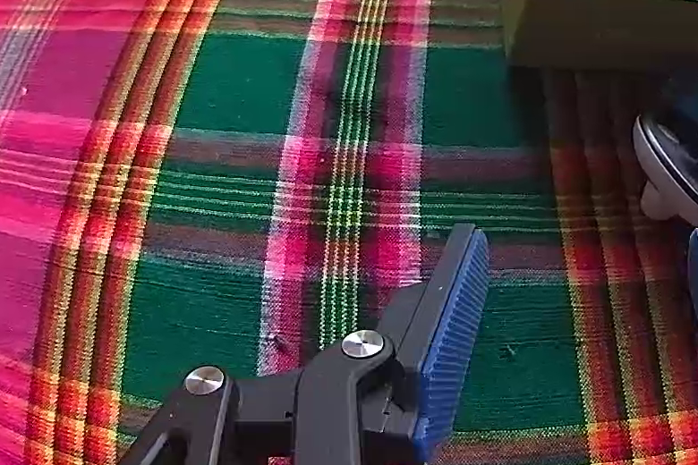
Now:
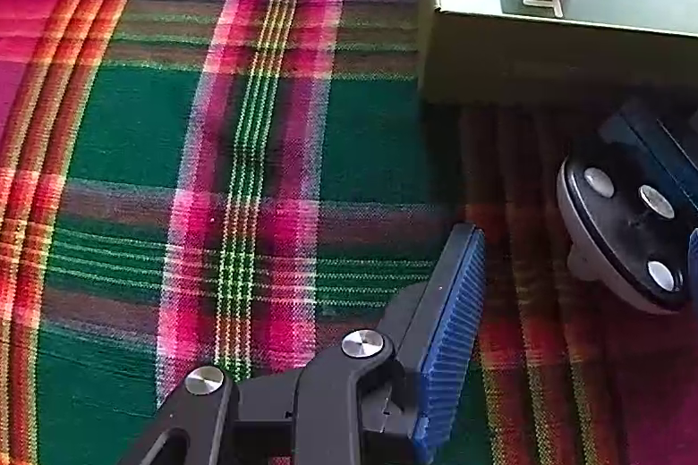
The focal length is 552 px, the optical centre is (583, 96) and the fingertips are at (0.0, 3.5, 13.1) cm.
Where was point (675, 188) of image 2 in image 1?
out of view
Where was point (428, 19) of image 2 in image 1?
out of view
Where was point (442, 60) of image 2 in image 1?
[532, 27]
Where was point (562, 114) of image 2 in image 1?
[632, 76]
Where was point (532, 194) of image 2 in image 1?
[607, 141]
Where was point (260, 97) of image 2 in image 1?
[364, 60]
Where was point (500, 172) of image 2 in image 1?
[579, 122]
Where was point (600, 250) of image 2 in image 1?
[674, 179]
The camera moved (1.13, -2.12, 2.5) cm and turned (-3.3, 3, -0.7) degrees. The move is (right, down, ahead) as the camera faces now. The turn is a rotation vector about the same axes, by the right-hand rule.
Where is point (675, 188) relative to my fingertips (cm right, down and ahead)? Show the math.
Same point in image 1: out of view, so can't triangulate
Estimated depth ≈ 13.1 cm
Right of the camera = (x − centre x) × depth ÷ focal length = (675 − 583) × 13.1 ÷ 552 = 2.2 cm
Down from the camera = (y − centre y) × depth ÷ focal length = (188 − 96) × 13.1 ÷ 552 = 2.2 cm
Offset = (right, down, depth) − fingertips = (2.2, 2.2, 13.1) − (0.0, 3.5, 13.1) = (2.2, -1.3, 0.0) cm
Between the fingers? maybe
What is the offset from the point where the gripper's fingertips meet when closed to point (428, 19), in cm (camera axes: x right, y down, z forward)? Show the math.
Same point in image 1: out of view, so can't triangulate
Estimated depth ≈ 12.7 cm
Right of the camera = (x − centre x) × depth ÷ focal length = (428 − 583) × 12.7 ÷ 552 = -3.6 cm
Down from the camera = (y − centre y) × depth ÷ focal length = (19 − 96) × 12.7 ÷ 552 = -1.8 cm
Offset = (right, down, depth) − fingertips = (-3.6, -1.8, 12.7) − (0.0, 3.5, 13.1) = (-3.6, -5.3, -0.4) cm
Between the fingers? no
